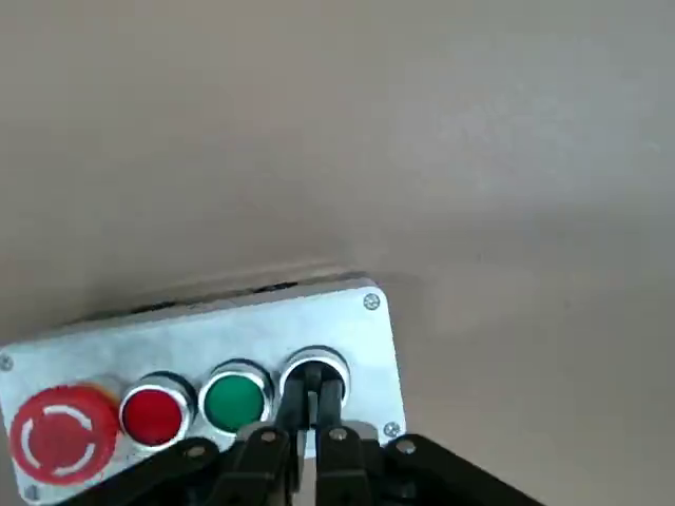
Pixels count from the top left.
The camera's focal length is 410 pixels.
Q: Work out where to send the fingers, relative to themselves, to reach the large red button seen at (64, 429). [inches]
A: 4 to the left; 0 down; 0 back
Q: Is the green button seen at (233, 401) leftwards compared to the claw? (Y/N)
A: Y
Q: The control box seen at (99, 394), relative to the gripper: left side or right side?
A: left
Q: camera to the green button seen at (233, 401) distance pls
[inches] Number only.
A: 6
